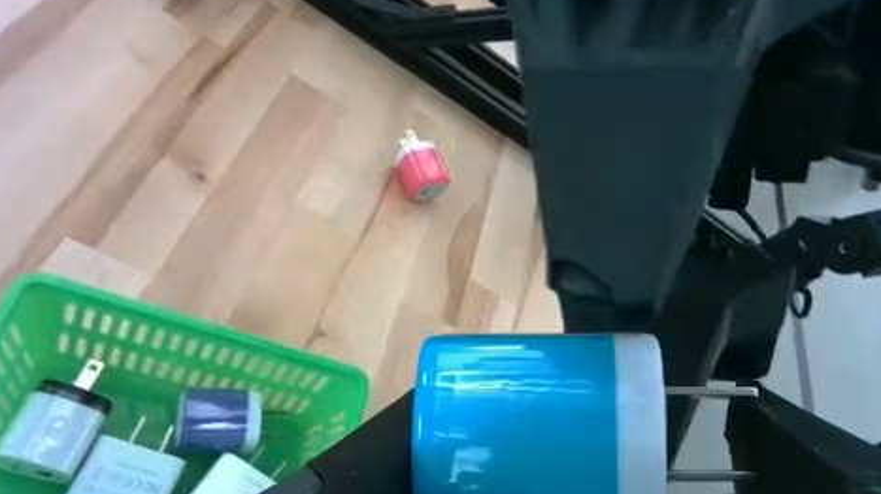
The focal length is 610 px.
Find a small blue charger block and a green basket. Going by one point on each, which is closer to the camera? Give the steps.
Small blue charger block: at (538, 419), depth ≈ 7.9 cm
Green basket: at (61, 323), depth ≈ 26.4 cm
Comparison: 7.9 < 26.4
Answer: small blue charger block
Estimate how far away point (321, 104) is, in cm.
45.0
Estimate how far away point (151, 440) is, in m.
0.291
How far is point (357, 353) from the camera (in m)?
0.378
